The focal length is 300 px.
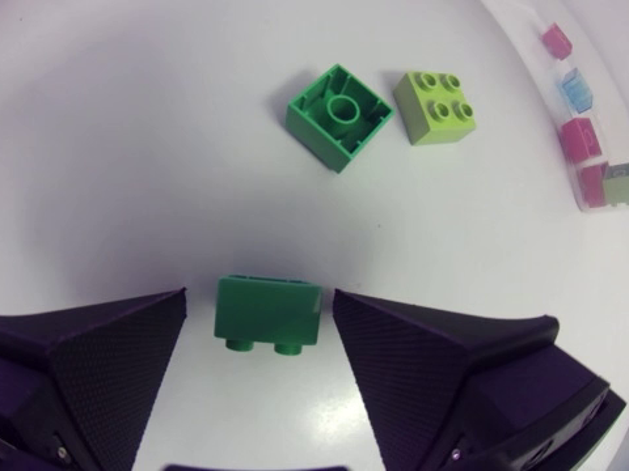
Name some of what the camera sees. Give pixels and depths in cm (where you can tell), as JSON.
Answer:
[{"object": "lime brick", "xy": [437, 106], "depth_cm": 12.1}, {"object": "upturned green brick", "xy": [340, 118]}]

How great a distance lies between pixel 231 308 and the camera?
8.5cm

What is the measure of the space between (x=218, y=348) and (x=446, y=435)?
93 mm

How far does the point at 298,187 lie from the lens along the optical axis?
12.5 cm

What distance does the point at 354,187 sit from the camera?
129 millimetres

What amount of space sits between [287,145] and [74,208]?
0.104m

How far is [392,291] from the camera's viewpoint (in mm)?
128

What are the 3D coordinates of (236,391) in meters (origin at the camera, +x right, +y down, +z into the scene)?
(-0.030, 0.067, 0.111)

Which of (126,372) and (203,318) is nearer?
(126,372)

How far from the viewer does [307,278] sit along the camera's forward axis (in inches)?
4.78

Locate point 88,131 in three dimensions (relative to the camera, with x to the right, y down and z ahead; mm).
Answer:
(-109, -51, 108)

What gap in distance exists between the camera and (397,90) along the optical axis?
0.442ft

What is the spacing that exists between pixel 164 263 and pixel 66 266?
0.052 metres

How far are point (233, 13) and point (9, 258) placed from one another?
0.606 ft

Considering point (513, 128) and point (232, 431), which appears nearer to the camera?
point (232, 431)

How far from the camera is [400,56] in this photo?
0.474ft

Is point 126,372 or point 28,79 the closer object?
point 126,372

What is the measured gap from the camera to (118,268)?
4.19 inches
